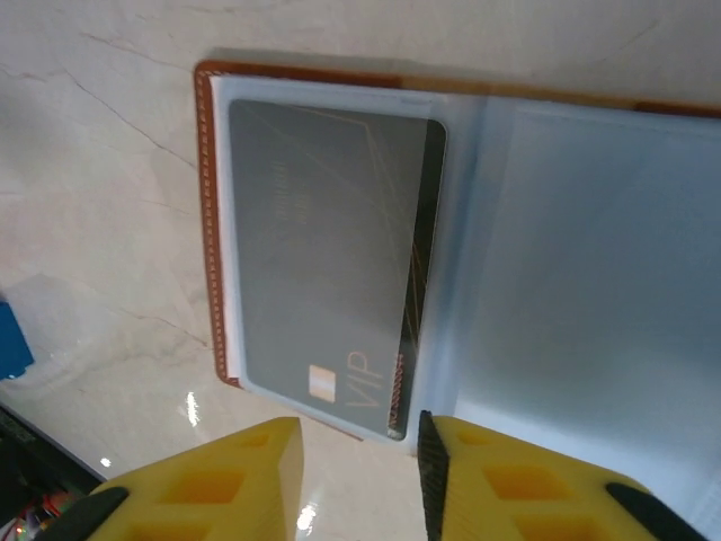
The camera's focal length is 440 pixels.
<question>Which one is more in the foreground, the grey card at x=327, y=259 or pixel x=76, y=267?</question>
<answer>The grey card at x=327, y=259</answer>
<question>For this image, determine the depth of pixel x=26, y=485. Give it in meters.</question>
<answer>0.294 m</answer>
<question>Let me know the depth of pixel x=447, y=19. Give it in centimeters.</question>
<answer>8.7 cm</answer>
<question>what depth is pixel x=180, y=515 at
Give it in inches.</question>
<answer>2.2 in</answer>
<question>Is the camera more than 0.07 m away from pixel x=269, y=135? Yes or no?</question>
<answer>Yes</answer>
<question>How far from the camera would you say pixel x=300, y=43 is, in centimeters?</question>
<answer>10.3 cm</answer>
